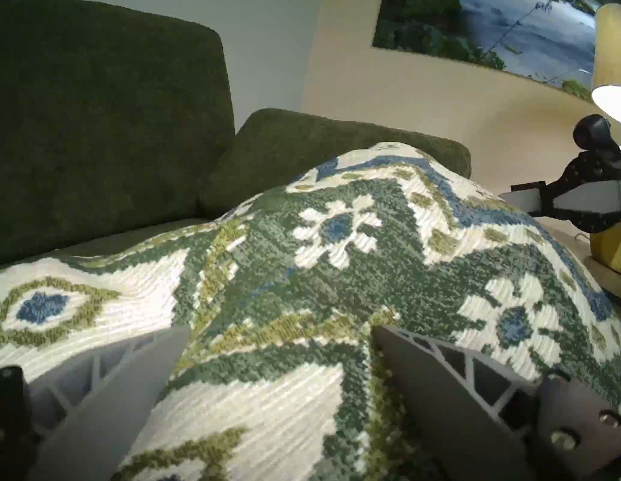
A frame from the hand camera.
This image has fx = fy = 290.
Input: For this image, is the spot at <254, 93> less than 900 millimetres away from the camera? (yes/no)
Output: no
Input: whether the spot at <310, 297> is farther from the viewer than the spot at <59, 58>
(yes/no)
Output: no
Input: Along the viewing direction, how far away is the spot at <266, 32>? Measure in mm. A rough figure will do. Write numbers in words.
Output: one thousand two hundred nineteen millimetres
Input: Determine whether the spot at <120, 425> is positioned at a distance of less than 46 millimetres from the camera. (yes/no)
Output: no
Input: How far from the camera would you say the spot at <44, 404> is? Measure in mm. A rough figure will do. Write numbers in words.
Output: fifty millimetres
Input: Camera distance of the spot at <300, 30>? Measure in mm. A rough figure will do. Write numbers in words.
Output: one thousand three hundred ninety-six millimetres
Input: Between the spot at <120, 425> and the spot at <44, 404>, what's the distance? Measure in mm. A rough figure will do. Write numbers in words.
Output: twenty-one millimetres
